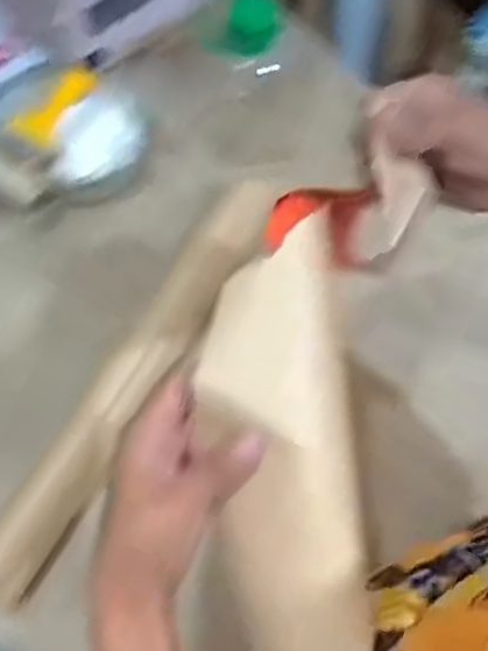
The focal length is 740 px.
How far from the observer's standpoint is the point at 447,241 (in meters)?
0.770

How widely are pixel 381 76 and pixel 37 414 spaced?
83.5 cm

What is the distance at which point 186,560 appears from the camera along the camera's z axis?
0.382 meters

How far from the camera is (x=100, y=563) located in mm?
375

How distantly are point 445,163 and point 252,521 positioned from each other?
25.1cm

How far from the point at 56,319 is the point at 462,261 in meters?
0.423

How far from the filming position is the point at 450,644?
36.5 cm

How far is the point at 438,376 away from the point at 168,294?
28.5 cm

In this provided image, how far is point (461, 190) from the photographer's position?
472 mm

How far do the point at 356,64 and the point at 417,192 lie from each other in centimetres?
85.8

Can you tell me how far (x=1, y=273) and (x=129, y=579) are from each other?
17.80 inches

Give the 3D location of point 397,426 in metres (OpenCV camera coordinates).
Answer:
(0.155, 0.103, 0.744)

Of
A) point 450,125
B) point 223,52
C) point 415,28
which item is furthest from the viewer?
point 415,28

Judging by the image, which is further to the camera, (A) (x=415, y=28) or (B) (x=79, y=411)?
(A) (x=415, y=28)

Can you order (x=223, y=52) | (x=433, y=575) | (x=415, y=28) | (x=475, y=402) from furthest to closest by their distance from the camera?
(x=415, y=28) > (x=223, y=52) > (x=475, y=402) > (x=433, y=575)

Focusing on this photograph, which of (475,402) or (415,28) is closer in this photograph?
(475,402)

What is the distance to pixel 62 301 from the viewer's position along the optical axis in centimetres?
75.7

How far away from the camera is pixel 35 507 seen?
736 millimetres

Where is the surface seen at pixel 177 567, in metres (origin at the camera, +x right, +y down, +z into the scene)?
(-0.035, 0.127, 0.380)

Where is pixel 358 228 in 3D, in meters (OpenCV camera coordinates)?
(0.074, -0.062, 0.486)

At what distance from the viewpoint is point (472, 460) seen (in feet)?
2.419

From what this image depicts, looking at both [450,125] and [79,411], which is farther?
[79,411]

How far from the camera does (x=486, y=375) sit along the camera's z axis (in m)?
0.733
